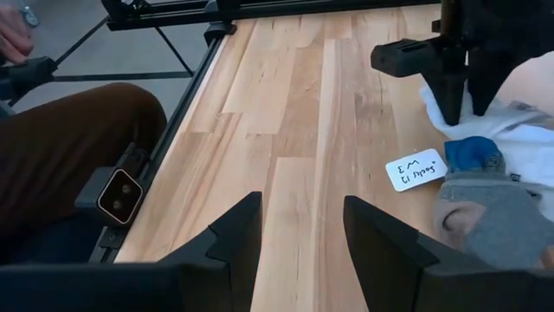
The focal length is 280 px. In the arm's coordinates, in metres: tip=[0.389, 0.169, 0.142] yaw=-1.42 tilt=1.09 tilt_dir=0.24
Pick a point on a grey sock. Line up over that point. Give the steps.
Grey sock: pixel (493, 218)
Going straight down, the gripper lands at: (324, 299)
Gap right in the image: about 0.123 m
Gap up in the image: about 0.039 m
Image right, in the arm's axes = (cos(yaw), sin(yaw)) = (cos(-1.42), sin(-1.42)) = (0.150, -0.989)
Image up, in the arm's axes = (-sin(yaw), cos(yaw)) = (0.989, 0.150)
Move = gap right * image right + gap up * image up = 0.123 * (0.150, -0.989) + 0.039 * (0.989, 0.150) = (0.057, -0.116) m
Goal = tip + move = (0.389, 0.169) + (0.057, -0.116) = (0.446, 0.053) m
Length of the move = sqrt(0.057^2 + (-0.116)^2) = 0.129 m
Already lined up (within 0.02 m)? 0.129 >= 0.02, so no
